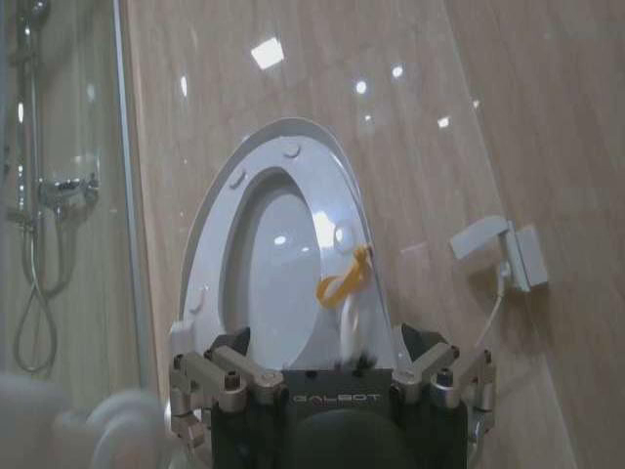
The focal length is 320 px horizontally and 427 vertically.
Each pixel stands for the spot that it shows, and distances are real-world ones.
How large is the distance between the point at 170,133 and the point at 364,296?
0.93m

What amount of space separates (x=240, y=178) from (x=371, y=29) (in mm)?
537

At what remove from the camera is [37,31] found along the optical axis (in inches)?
50.22

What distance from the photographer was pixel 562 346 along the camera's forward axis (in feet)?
1.77

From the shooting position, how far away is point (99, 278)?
3.413 feet

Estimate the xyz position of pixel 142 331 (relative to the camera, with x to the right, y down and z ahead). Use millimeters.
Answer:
(-547, 214, 981)

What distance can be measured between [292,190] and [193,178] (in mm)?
527

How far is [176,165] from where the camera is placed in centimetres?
106.6

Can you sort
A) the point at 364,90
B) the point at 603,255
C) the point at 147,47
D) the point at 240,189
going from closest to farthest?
the point at 603,255
the point at 240,189
the point at 364,90
the point at 147,47

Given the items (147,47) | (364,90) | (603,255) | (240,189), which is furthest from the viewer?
(147,47)

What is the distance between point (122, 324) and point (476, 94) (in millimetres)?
1088

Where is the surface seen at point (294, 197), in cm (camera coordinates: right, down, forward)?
(-4.5, -6.5, 64.7)

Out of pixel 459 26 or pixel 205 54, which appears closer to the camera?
pixel 459 26

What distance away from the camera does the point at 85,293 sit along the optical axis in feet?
3.52

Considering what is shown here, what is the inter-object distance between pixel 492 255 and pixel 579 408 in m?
0.27

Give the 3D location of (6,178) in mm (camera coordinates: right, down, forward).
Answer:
(-1237, -185, 1245)

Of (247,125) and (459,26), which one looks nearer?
(459,26)

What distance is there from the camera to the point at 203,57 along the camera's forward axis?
3.613 ft

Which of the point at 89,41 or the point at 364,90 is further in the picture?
the point at 89,41

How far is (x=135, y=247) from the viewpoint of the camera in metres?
1.02

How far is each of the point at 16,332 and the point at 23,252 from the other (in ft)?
0.74

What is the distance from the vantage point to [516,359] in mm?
680

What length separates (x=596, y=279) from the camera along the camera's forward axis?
0.40m
